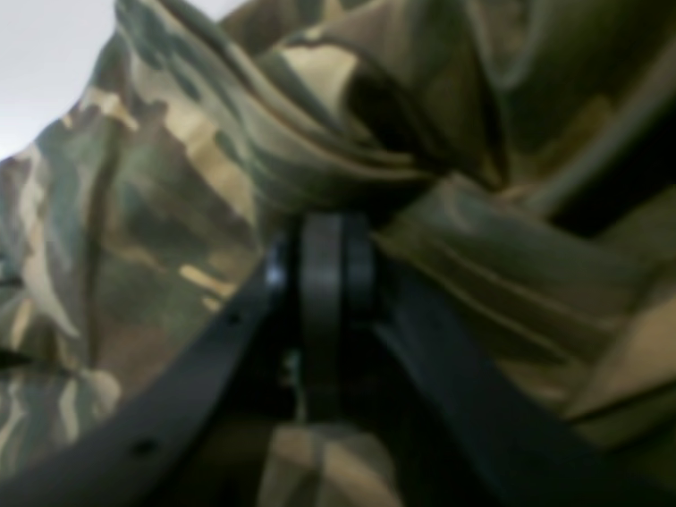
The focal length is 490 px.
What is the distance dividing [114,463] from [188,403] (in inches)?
0.47

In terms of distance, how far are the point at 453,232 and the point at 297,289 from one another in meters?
0.034

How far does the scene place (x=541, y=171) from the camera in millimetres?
103

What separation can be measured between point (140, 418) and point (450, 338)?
4.6 cm

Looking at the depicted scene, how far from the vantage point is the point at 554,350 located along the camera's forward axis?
95 millimetres

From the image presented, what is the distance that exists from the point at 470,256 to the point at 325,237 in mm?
30

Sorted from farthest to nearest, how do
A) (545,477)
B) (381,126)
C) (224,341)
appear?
1. (381,126)
2. (224,341)
3. (545,477)

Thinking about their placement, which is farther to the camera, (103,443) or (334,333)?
(334,333)

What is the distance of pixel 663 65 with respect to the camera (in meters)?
0.096

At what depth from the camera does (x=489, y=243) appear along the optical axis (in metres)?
0.097

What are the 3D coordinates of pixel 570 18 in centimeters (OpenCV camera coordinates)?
(4.5, -4.6, 9.8)

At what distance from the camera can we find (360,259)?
9.3 centimetres

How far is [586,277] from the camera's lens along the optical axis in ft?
0.301

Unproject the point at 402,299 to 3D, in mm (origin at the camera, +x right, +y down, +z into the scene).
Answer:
(11, 8, 86)

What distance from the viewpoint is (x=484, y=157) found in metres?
0.107

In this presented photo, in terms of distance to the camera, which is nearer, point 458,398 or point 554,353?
point 458,398

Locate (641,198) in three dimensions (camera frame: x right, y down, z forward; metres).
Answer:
(0.058, -0.010, 0.095)

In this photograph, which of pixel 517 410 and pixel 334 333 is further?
pixel 334 333

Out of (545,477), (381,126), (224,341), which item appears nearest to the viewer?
(545,477)

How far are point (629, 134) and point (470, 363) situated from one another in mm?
58

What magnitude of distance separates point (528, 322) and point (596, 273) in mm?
15

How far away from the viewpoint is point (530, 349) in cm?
9.7

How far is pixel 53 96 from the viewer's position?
0.796ft
